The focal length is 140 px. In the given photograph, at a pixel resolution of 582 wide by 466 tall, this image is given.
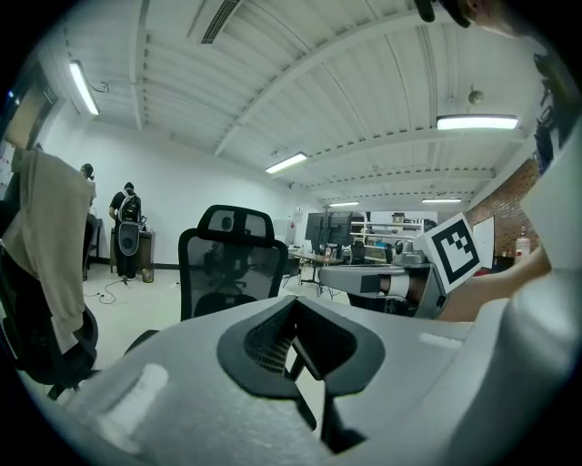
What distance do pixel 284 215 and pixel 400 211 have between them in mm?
4092

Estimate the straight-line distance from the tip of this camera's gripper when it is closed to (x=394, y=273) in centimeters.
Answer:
10.7

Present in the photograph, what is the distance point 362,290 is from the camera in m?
0.135

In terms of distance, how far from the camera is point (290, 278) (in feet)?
10.515

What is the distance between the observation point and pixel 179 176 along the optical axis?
2.319 m

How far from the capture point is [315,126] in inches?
80.03

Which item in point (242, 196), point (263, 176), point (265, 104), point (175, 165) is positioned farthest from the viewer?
point (263, 176)

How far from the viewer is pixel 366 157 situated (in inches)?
103.50

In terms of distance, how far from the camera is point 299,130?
2.172 metres

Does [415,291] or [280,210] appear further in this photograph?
[280,210]

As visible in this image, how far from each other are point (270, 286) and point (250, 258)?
6.61 inches

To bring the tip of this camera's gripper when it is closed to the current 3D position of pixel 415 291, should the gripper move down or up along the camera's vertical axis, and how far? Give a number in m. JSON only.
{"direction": "down", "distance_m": 0.019}

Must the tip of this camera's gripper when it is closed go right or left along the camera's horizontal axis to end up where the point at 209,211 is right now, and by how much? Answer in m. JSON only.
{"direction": "left", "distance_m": 0.374}

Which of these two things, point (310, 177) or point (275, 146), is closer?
point (275, 146)

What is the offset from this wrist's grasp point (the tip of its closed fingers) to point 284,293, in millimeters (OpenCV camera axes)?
(-171, 1150, 2273)

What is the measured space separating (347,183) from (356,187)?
571 mm

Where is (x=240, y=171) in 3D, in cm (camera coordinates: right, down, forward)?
(-138.7, -149.8, 335.7)

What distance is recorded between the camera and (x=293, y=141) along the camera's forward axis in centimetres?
252.2

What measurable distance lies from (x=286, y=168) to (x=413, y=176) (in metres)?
3.258

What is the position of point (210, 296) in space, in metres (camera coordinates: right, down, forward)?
(-0.369, 0.305, 0.525)

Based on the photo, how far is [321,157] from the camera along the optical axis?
9.194 ft

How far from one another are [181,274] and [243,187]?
331.9 centimetres

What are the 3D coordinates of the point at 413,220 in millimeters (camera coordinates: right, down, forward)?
(4130, -256, 3841)

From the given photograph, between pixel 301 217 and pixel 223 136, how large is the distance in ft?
11.146

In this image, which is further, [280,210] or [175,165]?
[280,210]

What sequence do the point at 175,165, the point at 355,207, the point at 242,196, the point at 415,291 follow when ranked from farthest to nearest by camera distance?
the point at 355,207, the point at 242,196, the point at 175,165, the point at 415,291

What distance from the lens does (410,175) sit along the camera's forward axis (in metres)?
2.674
